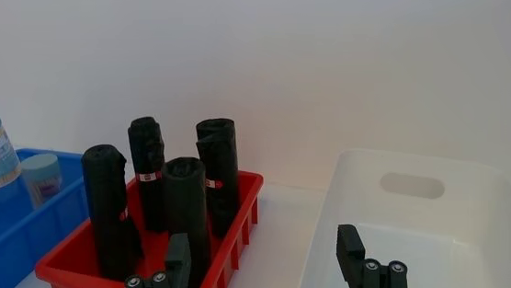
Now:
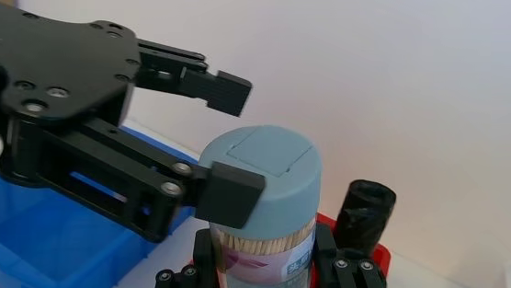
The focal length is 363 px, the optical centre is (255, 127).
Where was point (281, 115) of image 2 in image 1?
[166, 103]
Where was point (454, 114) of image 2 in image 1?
[283, 57]
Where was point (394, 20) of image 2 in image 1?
[216, 0]
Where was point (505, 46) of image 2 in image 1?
out of view
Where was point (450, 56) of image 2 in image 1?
[263, 14]
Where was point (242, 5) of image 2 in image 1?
[106, 23]
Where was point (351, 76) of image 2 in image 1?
[203, 53]
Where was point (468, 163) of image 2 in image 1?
[307, 92]
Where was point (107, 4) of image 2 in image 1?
out of view
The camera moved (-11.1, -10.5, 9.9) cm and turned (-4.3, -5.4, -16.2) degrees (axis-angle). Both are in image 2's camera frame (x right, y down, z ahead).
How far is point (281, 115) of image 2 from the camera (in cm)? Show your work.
Same point in image 1: (166, 103)
Lens distortion: small
With the camera's turn undone = (166, 103) rotated by (4.3, 5.4, 16.2) degrees = (214, 57)
Parallax in x = 214 - 281 = -67 px
Pixels from centre = 214 - 255 = -41 px
Depth = (focal length * move right - pixels from centre * move ahead) / parallax = (363 * (-11.1) - (-41) * 9.9) / (-67) = (-4029.3 - (-405.9)) / (-67) = -3623.4 / (-67) = 54.1 cm
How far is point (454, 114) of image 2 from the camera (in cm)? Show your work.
Same point in image 1: (283, 57)
Lens distortion: small
With the camera's turn undone = (283, 57) rotated by (4.3, 5.4, 16.2) degrees = (341, 43)
Parallax in x = 341 - 454 = -113 px
Pixels from centre = 341 - 255 = 86 px
Depth = (focal length * move right - pixels from centre * move ahead) / parallax = (363 * (-11.1) - 86 * 9.9) / (-113) = (-4029.3 - 851.4) / (-113) = -4880.7 / (-113) = 43.2 cm
